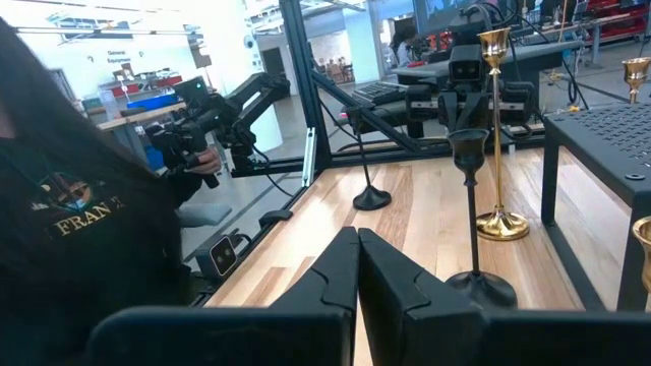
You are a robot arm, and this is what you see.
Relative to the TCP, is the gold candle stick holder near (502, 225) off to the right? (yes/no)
yes

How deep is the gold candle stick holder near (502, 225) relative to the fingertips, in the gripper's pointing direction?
27.2 centimetres

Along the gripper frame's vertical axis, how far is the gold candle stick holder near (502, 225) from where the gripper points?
13.8 centimetres down

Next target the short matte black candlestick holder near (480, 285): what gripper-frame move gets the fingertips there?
13.5 centimetres right, 14.3 centimetres down and 16.1 centimetres forward

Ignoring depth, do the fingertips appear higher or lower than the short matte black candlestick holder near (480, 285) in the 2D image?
higher

